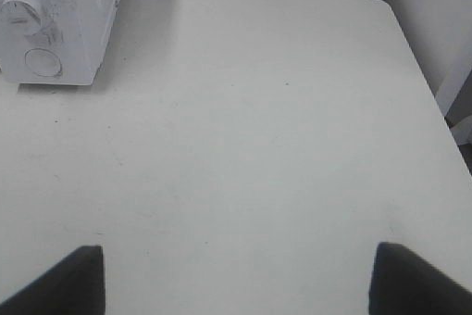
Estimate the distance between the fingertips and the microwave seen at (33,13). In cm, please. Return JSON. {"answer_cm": 39.9}
